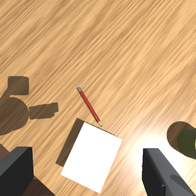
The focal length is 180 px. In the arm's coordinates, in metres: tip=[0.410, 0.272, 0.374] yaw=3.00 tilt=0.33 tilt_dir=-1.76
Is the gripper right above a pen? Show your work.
Pen: at (89, 106)
Going straight down, the gripper lands at: (97, 138)
Error right in the image ≈ -0.024 m
Error up in the image ≈ 0.080 m
Image right, in the arm's axes = (cos(yaw), sin(yaw)) = (cos(3.00), sin(3.00)) = (-0.990, 0.141)
Image up, in the arm's axes = (-sin(yaw), cos(yaw)) = (-0.141, -0.990)
Move = error right × image right + error up × image up = -0.024 × (-0.990, 0.141) + 0.080 × (-0.141, -0.990) = (0.012, -0.083) m
Target = tip + move = (0.410, 0.272) + (0.012, -0.083) = (0.422, 0.189) m
Distance to move = √(0.012² + (-0.083)²) = 0.084 m
Lined up (within 0.02 m)? 0.084 ≥ 0.02, so no
